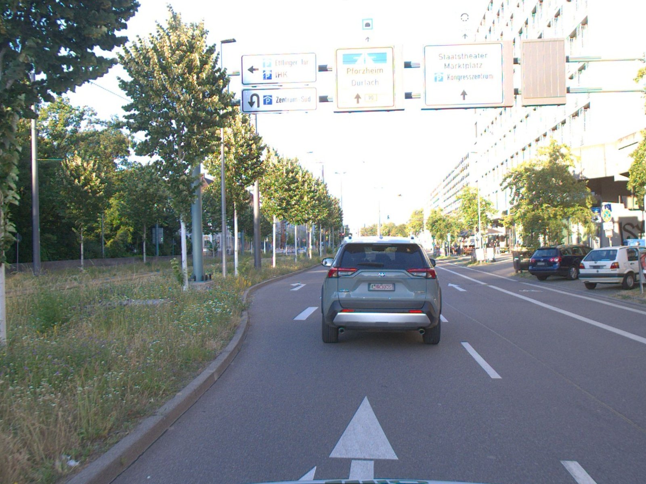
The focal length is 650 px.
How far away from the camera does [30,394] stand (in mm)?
5414

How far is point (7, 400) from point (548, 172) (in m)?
31.2

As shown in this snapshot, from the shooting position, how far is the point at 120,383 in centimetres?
585

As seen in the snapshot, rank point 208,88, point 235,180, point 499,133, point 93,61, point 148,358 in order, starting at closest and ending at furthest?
point 148,358 < point 93,61 < point 208,88 < point 235,180 < point 499,133

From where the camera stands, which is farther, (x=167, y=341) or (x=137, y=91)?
(x=137, y=91)

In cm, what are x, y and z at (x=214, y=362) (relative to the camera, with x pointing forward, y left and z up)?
(812, 133, -143)

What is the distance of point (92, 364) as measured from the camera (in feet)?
22.4

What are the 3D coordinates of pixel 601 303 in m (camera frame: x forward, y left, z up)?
(17.72, -7.67, -1.63)

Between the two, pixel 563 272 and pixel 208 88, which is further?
pixel 563 272

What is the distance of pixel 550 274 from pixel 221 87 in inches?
674

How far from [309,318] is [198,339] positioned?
233 inches

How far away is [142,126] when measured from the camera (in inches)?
686

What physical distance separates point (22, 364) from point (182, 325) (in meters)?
2.74

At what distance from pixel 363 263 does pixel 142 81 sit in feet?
28.8

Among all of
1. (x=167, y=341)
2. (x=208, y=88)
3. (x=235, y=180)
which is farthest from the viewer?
(x=235, y=180)

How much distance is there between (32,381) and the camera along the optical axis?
637cm

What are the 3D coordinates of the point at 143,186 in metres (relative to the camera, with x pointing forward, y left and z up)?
(48.99, 13.33, 3.93)

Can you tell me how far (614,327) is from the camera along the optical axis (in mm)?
12600

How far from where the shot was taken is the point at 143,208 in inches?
1879

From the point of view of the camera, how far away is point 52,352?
22.0 feet

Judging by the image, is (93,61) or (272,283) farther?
(272,283)

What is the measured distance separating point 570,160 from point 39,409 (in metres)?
32.2

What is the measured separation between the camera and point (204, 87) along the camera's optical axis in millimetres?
17115
